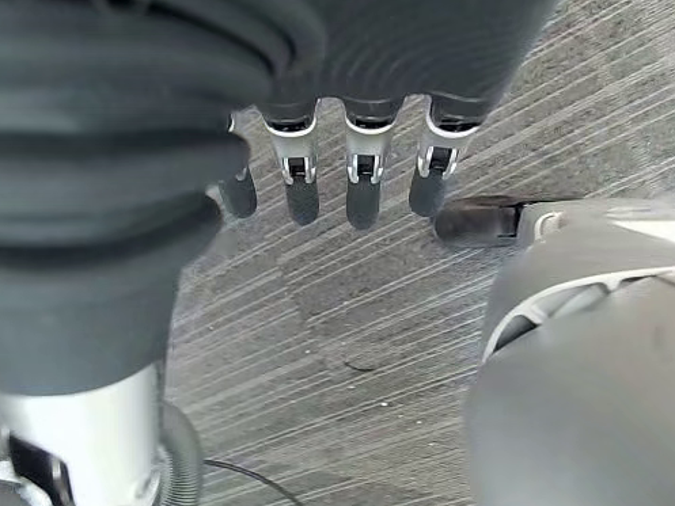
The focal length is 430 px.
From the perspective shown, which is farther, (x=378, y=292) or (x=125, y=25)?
(x=378, y=292)

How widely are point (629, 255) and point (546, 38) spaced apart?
0.452m

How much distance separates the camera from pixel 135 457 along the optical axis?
0.070 metres

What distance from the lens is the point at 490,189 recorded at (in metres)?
0.591

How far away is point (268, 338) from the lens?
709 millimetres

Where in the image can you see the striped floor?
(321,338)

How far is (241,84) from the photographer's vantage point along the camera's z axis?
6.4 cm

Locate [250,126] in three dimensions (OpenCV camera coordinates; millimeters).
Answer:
(-136, -194, 672)

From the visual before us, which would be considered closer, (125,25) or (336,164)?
(125,25)

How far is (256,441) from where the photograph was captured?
29.17 inches

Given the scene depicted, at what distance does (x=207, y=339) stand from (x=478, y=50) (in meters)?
0.727

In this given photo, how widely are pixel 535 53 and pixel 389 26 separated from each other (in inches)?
22.74

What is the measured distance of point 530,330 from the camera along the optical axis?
0.673 feet

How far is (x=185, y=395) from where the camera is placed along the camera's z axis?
77.0 centimetres

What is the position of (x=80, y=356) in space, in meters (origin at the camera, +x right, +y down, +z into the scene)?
(-0.035, 0.014, 0.056)

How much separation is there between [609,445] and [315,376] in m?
0.594

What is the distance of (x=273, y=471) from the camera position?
2.424ft

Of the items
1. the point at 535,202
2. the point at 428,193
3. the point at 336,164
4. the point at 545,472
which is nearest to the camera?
the point at 545,472
